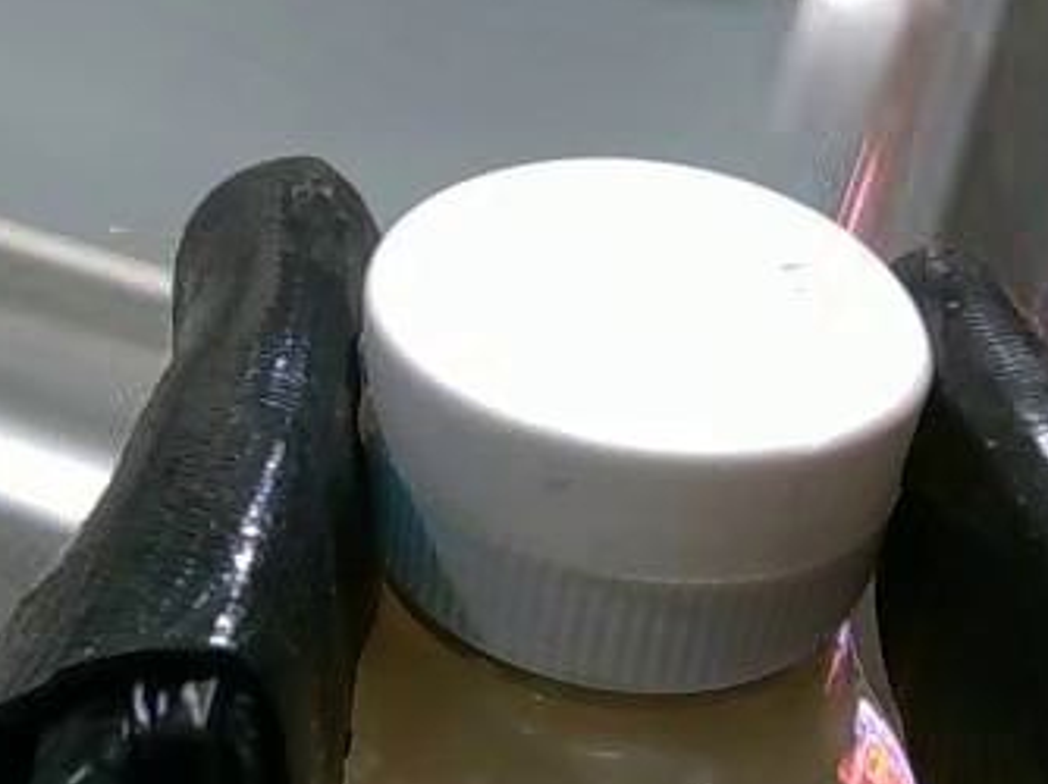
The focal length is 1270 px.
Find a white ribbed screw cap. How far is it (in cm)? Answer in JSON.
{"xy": [647, 377], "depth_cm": 7.1}
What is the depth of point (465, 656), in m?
0.078
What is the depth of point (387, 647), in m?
0.080
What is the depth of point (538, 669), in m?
0.075
